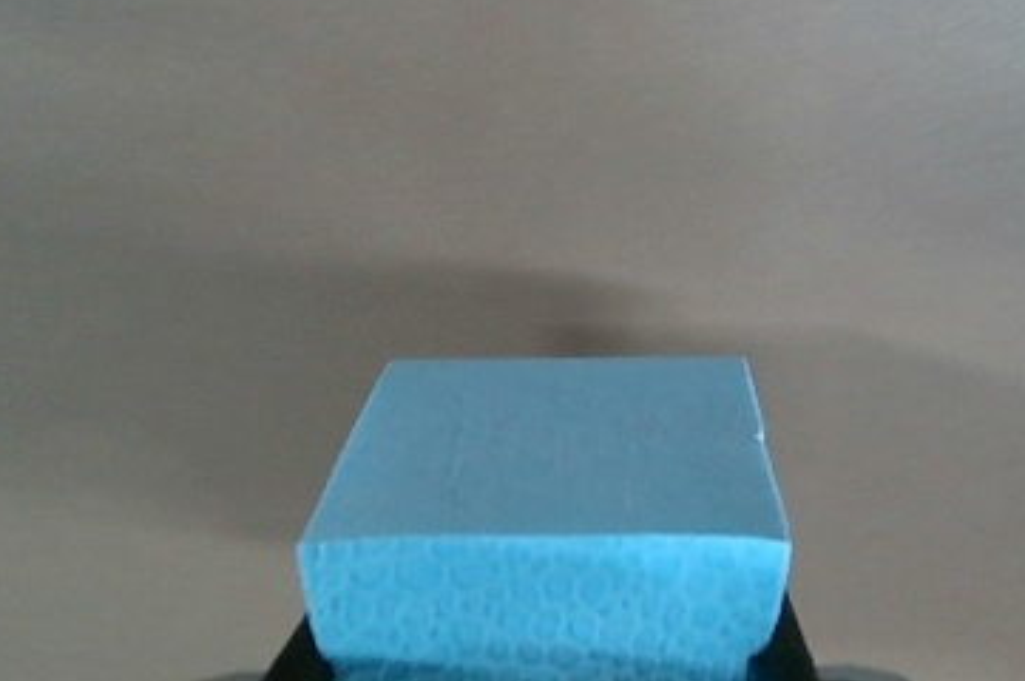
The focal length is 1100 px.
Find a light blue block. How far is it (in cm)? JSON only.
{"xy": [549, 551], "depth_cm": 12.5}
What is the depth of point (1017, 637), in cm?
24.1
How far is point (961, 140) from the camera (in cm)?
21.4
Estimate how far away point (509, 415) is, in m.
0.155
